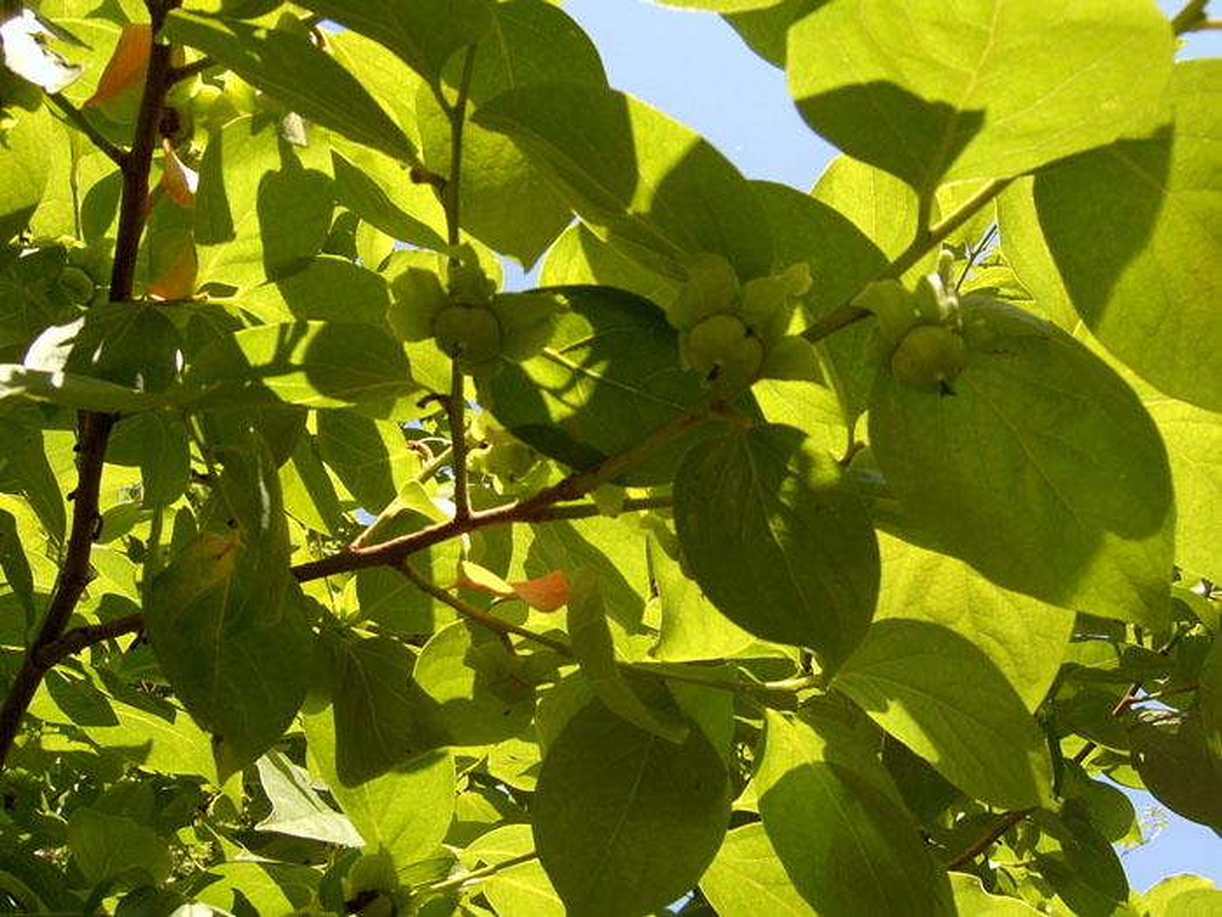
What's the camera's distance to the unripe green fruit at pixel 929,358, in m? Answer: 0.479 m
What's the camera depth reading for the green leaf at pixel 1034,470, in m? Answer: 0.507 m
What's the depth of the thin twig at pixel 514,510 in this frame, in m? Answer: 0.571 m
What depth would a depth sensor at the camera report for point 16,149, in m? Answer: 0.663 m
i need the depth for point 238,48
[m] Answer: 0.530 m
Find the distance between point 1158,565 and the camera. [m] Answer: 0.505 m
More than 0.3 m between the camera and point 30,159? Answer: Yes
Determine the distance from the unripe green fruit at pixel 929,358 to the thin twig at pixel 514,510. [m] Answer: 0.156 m
